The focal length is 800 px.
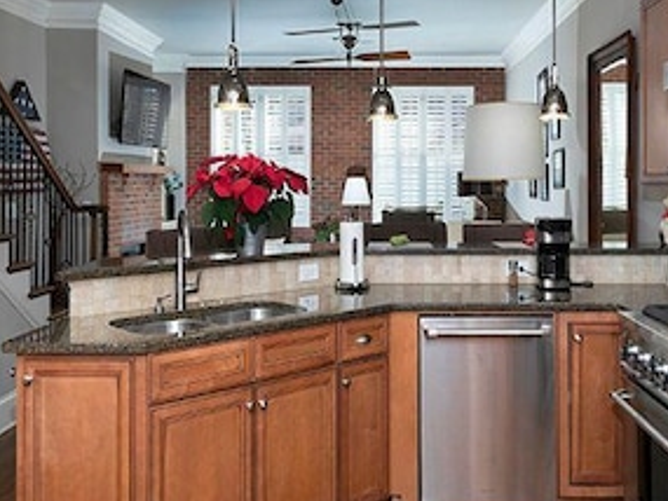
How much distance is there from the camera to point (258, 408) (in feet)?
9.69

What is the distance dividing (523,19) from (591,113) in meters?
2.58

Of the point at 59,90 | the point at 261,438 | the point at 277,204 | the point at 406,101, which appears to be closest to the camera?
the point at 261,438

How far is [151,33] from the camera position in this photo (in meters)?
8.44

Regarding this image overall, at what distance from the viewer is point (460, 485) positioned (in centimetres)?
346

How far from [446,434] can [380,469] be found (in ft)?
1.02

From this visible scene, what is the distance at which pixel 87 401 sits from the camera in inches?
104

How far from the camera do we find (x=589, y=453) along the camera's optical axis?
3.40m

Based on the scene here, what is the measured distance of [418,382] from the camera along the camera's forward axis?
3435 mm

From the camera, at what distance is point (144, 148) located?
877 cm

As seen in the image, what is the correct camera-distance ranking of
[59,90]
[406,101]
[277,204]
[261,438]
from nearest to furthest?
[261,438]
[277,204]
[59,90]
[406,101]

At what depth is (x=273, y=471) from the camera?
9.95ft

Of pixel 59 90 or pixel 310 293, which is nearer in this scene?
pixel 310 293

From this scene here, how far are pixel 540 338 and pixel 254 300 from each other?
1216 millimetres

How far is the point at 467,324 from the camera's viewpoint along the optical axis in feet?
11.0

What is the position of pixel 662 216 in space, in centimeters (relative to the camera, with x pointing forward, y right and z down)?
(403, 168, -18)

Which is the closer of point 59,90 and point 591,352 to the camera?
point 591,352

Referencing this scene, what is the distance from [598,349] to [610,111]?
2.29 m

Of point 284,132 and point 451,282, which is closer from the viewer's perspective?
point 451,282

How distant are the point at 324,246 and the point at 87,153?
4352 millimetres

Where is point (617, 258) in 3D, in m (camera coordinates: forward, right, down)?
(3.88, 1.39, 0.04)

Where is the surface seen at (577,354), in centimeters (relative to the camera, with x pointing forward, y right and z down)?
(334, 101, 43)

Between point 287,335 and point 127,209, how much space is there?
577 cm
